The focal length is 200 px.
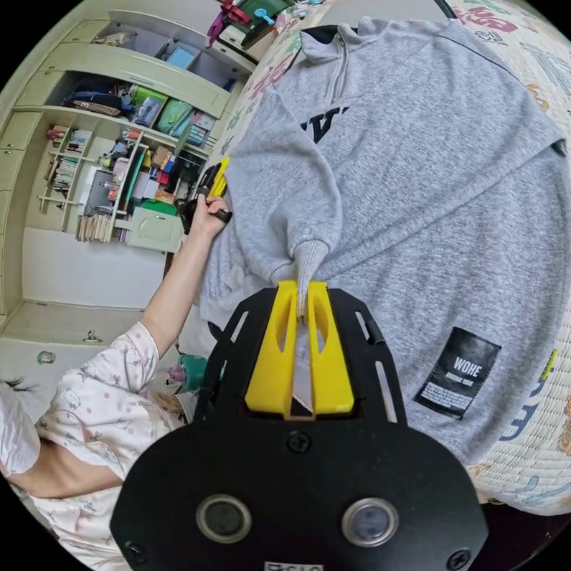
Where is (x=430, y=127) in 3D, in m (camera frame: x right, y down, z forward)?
(0.215, -0.245, 0.202)

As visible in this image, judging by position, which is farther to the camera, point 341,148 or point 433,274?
point 341,148

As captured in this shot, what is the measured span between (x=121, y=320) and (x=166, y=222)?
1.808m

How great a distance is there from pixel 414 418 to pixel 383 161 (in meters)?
0.375

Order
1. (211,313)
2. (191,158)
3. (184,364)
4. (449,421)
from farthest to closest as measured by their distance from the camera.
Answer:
(191,158), (184,364), (211,313), (449,421)

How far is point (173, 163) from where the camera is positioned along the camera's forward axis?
2.454 metres

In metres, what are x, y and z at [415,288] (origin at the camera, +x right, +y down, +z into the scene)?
(0.166, 0.004, 0.225)

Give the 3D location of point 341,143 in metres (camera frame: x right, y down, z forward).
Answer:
(0.099, -0.267, 0.318)

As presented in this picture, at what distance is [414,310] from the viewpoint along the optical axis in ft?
0.731

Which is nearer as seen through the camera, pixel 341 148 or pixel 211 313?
pixel 341 148

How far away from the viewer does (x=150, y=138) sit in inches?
80.27

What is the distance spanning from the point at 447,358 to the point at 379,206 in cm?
22.7

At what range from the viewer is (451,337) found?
0.596ft

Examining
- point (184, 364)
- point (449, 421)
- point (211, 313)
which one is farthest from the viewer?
point (184, 364)

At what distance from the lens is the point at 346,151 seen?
12.17 inches

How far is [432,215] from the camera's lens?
0.198 m

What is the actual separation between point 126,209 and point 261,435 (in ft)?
11.573

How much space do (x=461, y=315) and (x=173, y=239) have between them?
3.435 meters

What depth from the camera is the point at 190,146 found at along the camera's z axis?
2.375m

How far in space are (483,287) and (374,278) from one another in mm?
147

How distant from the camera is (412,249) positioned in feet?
0.761

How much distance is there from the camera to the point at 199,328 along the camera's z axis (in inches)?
46.56

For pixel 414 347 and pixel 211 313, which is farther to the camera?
pixel 211 313
